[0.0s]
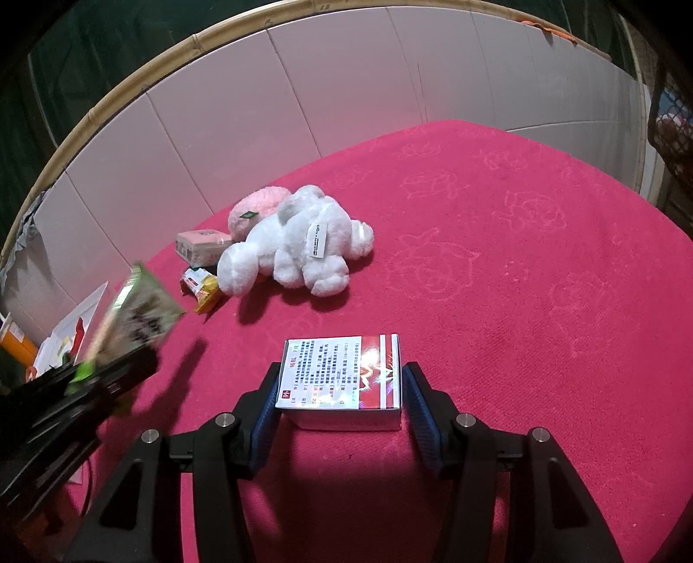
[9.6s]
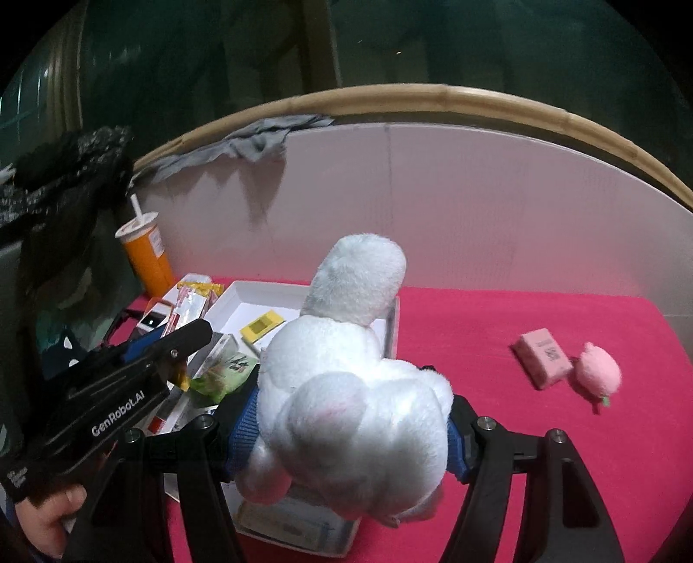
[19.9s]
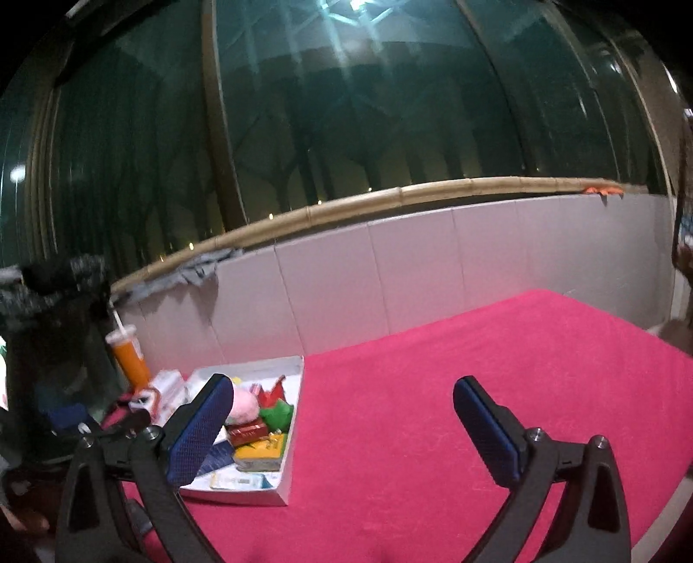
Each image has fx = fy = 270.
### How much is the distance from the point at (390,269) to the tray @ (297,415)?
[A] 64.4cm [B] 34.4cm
[B]

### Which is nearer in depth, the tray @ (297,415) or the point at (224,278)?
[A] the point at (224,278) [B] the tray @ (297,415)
[B]

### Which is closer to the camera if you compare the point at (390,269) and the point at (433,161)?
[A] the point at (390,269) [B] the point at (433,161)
[A]

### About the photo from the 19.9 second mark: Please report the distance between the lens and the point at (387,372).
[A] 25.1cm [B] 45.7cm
[B]

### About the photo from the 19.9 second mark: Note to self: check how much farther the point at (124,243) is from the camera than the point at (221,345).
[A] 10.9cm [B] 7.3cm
[A]

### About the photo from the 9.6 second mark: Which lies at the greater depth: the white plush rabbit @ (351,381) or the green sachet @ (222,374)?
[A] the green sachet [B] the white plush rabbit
[A]

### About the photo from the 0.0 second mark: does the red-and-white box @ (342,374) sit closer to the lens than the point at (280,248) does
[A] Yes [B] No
[A]

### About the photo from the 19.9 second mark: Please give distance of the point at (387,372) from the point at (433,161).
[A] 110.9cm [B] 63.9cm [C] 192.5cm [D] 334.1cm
[B]

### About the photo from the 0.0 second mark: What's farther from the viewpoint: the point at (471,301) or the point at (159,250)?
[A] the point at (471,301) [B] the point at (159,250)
[B]

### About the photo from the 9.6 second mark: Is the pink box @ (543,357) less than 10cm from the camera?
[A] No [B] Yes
[A]

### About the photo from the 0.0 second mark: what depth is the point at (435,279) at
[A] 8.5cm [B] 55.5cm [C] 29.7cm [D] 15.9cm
[D]

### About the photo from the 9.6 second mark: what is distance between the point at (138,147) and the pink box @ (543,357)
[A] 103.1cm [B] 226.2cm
[A]

